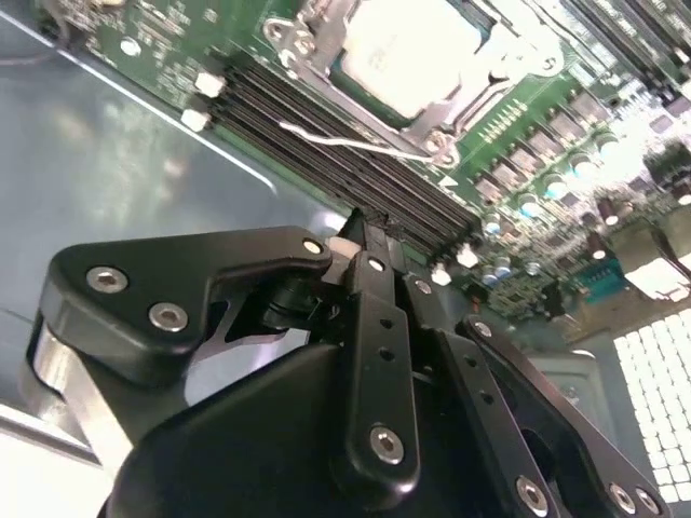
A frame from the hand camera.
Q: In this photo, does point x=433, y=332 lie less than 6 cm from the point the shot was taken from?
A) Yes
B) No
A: B
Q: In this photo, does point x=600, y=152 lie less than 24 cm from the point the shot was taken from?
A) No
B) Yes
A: B
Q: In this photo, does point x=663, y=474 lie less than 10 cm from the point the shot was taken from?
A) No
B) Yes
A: A
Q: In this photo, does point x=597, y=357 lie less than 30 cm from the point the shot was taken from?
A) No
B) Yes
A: B
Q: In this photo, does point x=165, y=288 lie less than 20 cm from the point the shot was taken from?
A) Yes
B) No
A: A
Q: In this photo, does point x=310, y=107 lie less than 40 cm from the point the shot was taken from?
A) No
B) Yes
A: B
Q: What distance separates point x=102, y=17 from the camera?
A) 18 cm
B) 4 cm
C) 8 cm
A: A
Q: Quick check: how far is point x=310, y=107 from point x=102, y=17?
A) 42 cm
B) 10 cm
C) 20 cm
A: B
